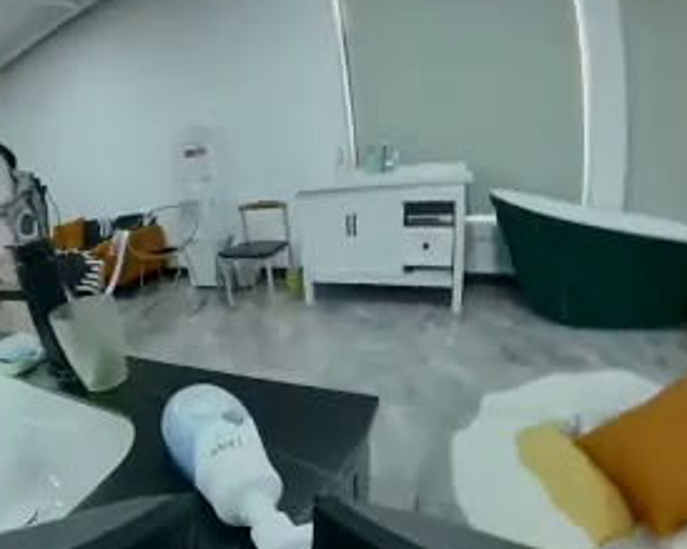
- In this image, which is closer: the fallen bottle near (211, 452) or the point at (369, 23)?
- The fallen bottle near (211, 452) is closer to the camera.
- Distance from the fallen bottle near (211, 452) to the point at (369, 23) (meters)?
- Roughly 2.79 meters in a straight line.
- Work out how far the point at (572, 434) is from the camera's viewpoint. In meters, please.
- 1.02 meters or so.
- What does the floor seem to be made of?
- Grey concrete or stone
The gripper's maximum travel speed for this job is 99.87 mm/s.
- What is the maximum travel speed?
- The maximum travel speed is 99.87 mm/s.
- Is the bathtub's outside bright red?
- No, it's dark green.
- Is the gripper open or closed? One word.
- Open
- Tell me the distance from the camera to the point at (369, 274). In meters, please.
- 2.31 meters.
